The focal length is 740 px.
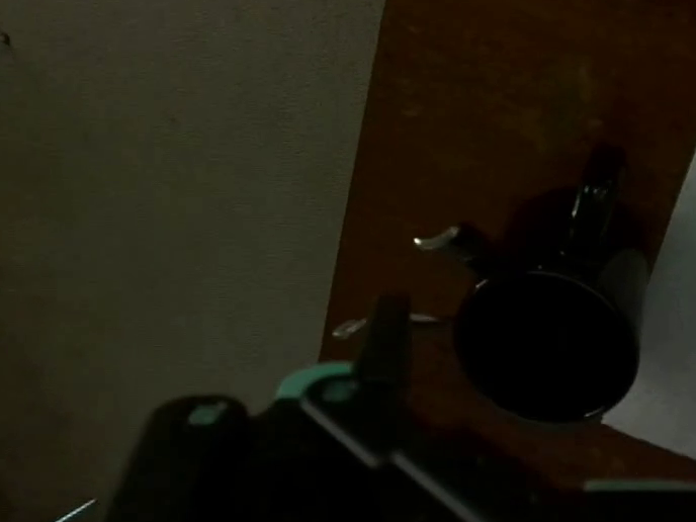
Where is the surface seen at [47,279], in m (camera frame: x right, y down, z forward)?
(-0.639, 0.039, 1.731)

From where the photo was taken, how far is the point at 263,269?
1503 millimetres

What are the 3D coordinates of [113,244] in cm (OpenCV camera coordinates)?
(-46.9, -3.6, 161.1)

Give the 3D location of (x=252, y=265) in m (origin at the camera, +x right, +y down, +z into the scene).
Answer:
(-0.182, 0.008, 1.508)

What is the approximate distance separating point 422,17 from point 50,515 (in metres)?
2.113

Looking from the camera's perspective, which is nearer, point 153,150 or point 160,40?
point 160,40

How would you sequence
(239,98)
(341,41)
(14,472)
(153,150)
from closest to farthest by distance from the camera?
(341,41) → (239,98) → (153,150) → (14,472)

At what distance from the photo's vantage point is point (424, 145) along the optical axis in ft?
1.313

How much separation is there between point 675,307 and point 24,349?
1756 millimetres

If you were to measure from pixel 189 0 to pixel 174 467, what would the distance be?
1309 millimetres

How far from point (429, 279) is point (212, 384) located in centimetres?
132.8

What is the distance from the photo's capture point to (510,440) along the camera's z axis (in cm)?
47.1

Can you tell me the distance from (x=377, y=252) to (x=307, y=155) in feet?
3.050

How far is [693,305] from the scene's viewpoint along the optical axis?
14.81 inches

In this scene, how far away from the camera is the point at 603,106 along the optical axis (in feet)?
1.152

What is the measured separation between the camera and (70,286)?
171.4cm

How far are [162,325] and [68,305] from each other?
231 millimetres

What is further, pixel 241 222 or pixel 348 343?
pixel 241 222

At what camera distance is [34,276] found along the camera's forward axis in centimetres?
174.2

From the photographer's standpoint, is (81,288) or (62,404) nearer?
(81,288)

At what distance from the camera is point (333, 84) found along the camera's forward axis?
126.9 centimetres

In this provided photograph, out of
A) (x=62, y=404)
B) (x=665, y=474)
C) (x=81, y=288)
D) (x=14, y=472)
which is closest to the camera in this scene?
(x=665, y=474)

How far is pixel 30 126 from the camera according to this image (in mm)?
1556
